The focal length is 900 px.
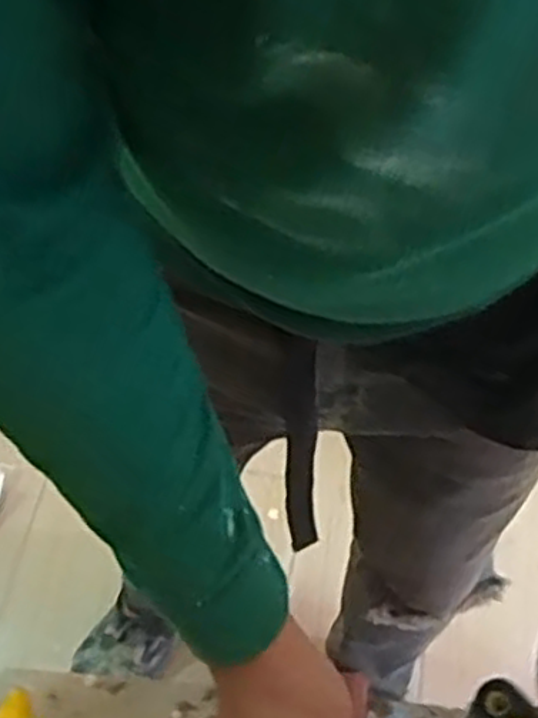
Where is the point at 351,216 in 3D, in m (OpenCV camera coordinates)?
(0.029, -0.048, 0.320)

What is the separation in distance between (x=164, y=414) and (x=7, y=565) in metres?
0.978

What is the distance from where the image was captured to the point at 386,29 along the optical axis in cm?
23.9

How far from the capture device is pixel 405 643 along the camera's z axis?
93.7cm

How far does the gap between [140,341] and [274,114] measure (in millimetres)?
129

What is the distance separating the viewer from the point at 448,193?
0.303 meters

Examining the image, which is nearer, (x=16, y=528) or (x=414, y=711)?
(x=414, y=711)

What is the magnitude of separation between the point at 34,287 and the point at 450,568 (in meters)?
0.484

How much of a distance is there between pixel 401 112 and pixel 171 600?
9.51 inches

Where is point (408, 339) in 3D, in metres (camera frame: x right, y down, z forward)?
(0.075, -0.010, 0.486)

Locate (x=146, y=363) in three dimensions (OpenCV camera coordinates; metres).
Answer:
(-0.052, 0.003, 0.385)

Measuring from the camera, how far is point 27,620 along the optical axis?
1193 mm

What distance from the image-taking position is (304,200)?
0.322 m

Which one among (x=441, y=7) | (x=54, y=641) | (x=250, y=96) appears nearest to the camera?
(x=441, y=7)

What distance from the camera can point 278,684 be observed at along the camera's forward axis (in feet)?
1.392

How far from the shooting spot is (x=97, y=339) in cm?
37.1

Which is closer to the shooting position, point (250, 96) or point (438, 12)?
point (438, 12)

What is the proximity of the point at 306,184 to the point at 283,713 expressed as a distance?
0.254 metres

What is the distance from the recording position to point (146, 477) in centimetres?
38.4

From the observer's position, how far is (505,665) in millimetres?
1140

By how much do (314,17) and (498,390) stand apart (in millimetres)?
299

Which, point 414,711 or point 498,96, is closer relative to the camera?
point 498,96

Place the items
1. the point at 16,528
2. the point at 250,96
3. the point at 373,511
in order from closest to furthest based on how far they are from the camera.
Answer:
the point at 250,96 < the point at 373,511 < the point at 16,528
